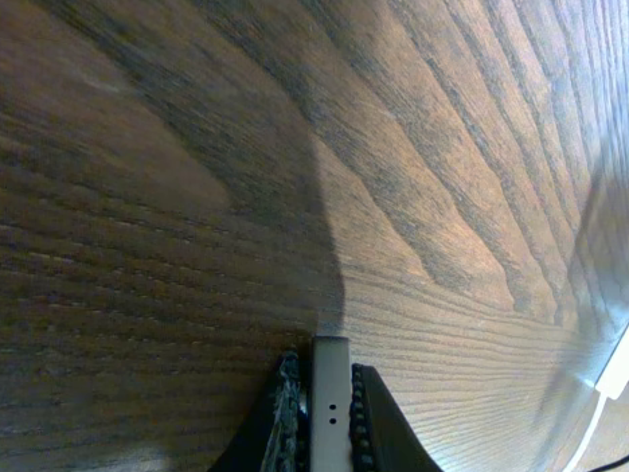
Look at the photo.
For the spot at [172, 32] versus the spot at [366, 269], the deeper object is the spot at [366, 269].
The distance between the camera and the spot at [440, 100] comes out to 0.10m.
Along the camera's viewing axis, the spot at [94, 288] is 0.06m out.
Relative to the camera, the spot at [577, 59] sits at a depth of 0.14m.
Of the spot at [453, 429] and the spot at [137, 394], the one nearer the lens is the spot at [137, 394].
